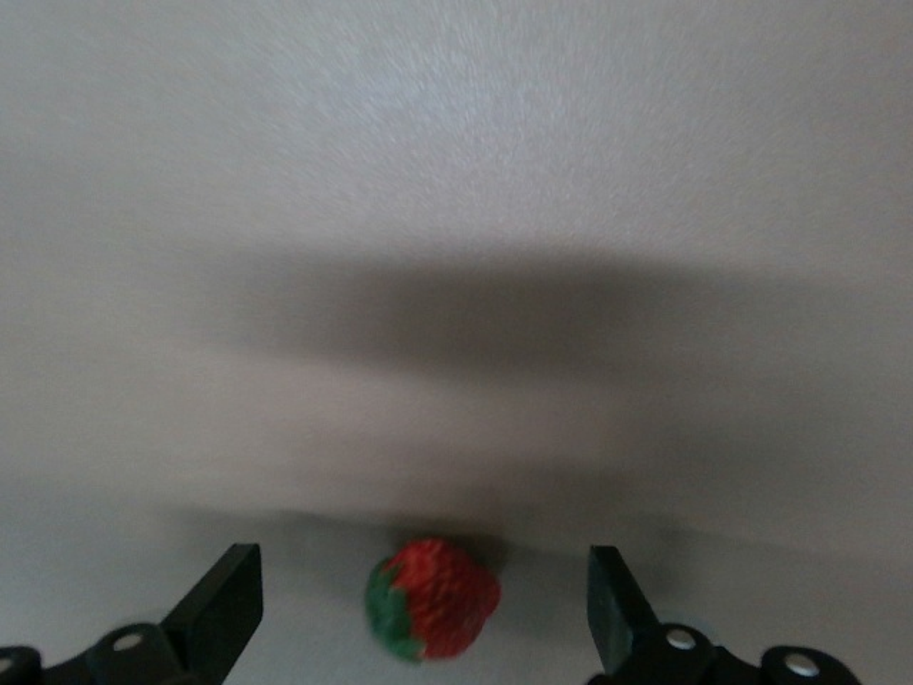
Prompt: Estimate how far the small red strawberry at [430, 598] sits to the left or right of the gripper tips.
Response: 0.1 inches right

